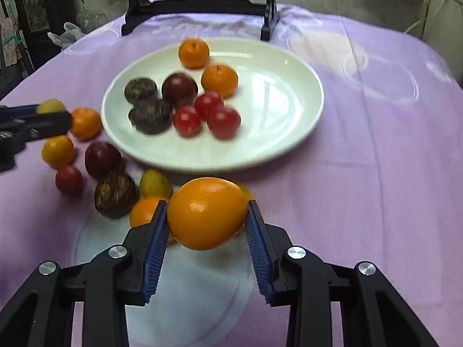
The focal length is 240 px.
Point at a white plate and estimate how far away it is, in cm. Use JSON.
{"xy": [277, 98], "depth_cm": 27.8}
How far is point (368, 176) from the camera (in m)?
0.198
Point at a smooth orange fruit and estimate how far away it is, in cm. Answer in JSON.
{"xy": [207, 208], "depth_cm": 10.0}
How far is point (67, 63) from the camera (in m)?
0.432
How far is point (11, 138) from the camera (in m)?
0.094
